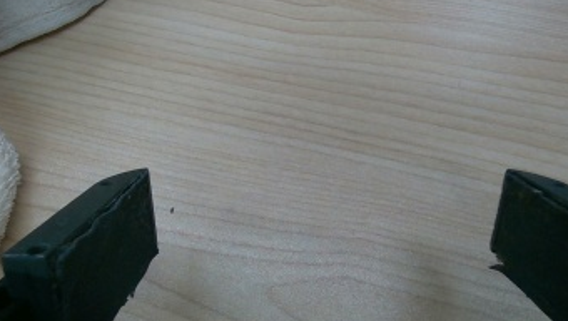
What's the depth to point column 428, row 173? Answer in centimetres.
13
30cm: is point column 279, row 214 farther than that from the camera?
No.
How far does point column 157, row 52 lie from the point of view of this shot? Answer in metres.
0.15
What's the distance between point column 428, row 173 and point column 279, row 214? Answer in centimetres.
5
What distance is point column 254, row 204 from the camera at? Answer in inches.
5
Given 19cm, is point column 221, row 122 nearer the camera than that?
Yes.
